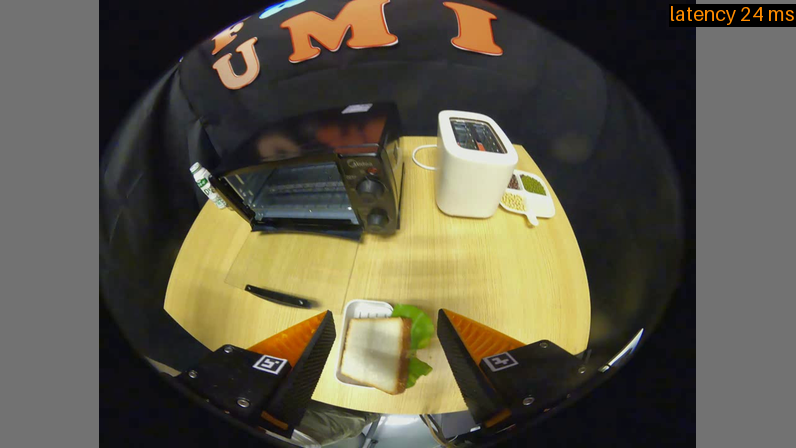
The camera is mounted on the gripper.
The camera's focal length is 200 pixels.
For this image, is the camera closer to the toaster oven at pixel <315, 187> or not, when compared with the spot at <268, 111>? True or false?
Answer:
true
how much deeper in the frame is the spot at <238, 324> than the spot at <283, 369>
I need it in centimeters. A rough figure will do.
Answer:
approx. 20cm
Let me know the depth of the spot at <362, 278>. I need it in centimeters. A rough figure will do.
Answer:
approx. 32cm
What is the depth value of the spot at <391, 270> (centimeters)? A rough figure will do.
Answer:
approx. 33cm
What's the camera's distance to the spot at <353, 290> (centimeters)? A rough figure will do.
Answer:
approx. 31cm
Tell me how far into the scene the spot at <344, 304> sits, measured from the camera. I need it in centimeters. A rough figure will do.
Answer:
approx. 29cm
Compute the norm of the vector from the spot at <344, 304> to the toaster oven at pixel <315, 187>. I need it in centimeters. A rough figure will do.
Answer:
approx. 27cm
